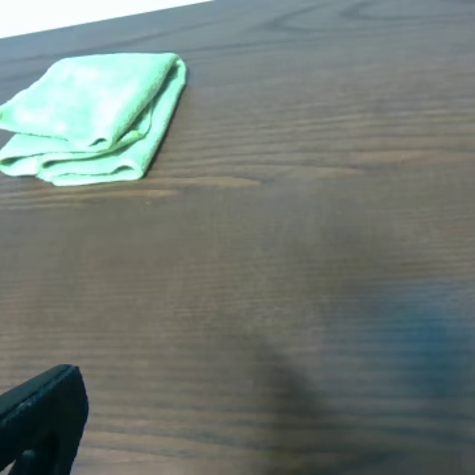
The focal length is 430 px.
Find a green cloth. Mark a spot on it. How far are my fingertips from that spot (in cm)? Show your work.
Where the fingertips would meet: pixel (273, 390), depth ≈ 9.5 cm
Green cloth: pixel (87, 118), depth ≈ 35.3 cm
Forward = object depth - fingertip depth = 35.3 - 9.5 = 25.8 cm
Right of the fingertips ≈ -15.7 cm
Down from the fingertips ≈ -13.3 cm
Straight-line distance = sqrt(forward^2 + right^2 + down^2) = sqrt(25.8^2 + (-15.7)^2 + (-13.3)^2) = 33.0 cm
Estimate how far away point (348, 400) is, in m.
0.20
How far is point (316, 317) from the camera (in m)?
0.24
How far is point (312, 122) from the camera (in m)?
0.34
